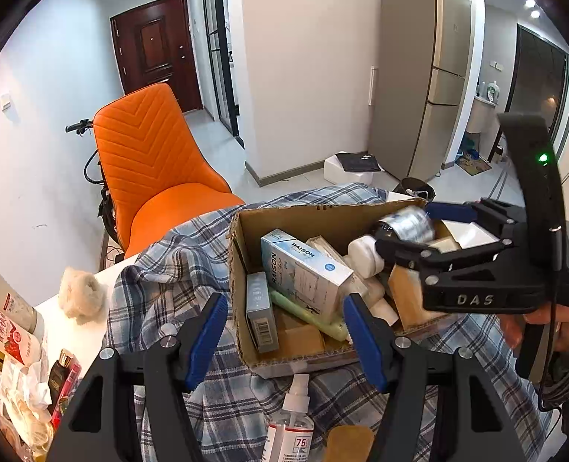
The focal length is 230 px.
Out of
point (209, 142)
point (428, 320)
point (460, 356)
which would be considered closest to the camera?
point (460, 356)

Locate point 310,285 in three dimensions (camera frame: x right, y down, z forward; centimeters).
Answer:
(2.2, 4.6, 18.7)

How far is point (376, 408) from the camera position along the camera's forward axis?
158 mm

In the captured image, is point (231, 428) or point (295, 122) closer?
point (231, 428)

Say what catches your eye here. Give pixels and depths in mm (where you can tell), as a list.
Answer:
- clear spray bottle (290, 425)
- orange chair (156, 165): 801 mm
- RAISON carton (304, 272): 186 mm
- blue plaid cloth (182, 269): 240 mm
- jar (408, 224): 204 mm
- cardboard box (286, 217): 214 mm

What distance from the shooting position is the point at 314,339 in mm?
190

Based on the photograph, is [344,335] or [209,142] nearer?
[344,335]

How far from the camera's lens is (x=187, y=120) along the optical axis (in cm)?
299.6

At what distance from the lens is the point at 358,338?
0.09m

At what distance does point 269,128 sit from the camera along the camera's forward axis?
136.3 centimetres

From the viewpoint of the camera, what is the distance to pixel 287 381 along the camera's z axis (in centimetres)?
18.4

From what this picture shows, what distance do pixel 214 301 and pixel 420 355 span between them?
0.298 feet

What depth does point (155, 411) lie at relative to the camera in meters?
0.04

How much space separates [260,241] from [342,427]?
0.651 ft

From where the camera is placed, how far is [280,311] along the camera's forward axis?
0.750 feet

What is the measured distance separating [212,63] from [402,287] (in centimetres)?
298.0

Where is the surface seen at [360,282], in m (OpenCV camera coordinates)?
(0.069, 0.047, 0.196)

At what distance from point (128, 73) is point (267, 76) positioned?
297.9 centimetres
